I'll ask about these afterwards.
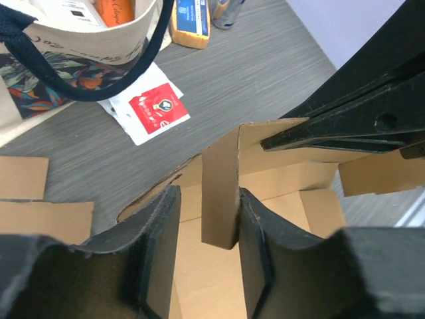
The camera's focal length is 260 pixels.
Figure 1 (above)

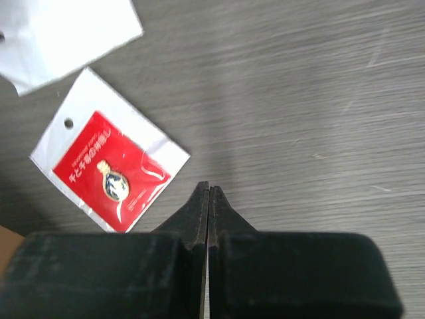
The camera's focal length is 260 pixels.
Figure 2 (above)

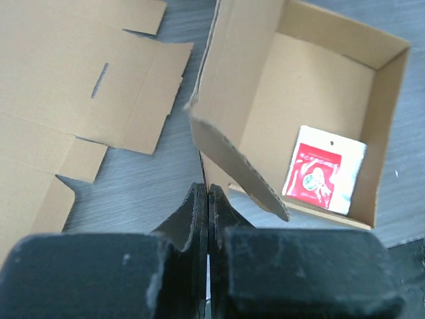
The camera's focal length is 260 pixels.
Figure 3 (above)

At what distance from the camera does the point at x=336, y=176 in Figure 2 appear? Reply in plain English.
Depth: 18.4 cm.
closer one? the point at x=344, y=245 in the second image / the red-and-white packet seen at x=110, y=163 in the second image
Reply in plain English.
The point at x=344, y=245 in the second image is closest.
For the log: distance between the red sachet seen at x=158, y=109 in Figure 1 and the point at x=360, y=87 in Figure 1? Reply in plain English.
~35.7 cm
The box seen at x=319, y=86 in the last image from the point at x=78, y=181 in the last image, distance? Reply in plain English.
It comes to 37.2 cm.
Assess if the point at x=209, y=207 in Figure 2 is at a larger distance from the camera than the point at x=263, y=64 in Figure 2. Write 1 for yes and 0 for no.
0
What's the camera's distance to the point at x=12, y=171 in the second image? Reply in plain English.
22.8 cm or so.
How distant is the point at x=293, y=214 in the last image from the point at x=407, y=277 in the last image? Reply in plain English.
Just about 18.0 cm.
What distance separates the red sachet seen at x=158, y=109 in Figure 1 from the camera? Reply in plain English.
43.2 cm or so.
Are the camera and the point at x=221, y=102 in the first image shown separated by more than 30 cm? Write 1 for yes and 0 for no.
1
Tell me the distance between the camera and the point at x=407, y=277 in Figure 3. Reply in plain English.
I'd estimate 35.7 cm.
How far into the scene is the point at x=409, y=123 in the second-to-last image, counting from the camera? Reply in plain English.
The depth is 17.4 cm.
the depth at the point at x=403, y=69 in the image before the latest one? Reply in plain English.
It's roughly 17.1 cm from the lens.
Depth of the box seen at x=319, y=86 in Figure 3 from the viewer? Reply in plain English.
It's roughly 39.3 cm from the lens.
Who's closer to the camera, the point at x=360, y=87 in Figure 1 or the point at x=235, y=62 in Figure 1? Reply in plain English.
The point at x=360, y=87 in Figure 1 is closest.
